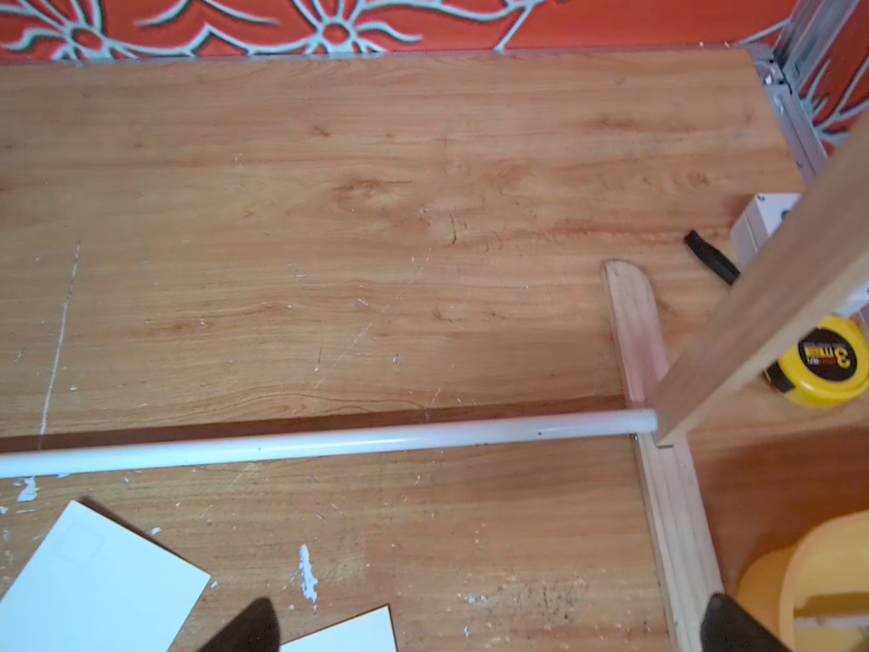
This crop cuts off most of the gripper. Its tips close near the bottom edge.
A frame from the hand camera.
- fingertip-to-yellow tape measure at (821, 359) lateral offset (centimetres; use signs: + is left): -20
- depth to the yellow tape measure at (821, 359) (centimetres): 26
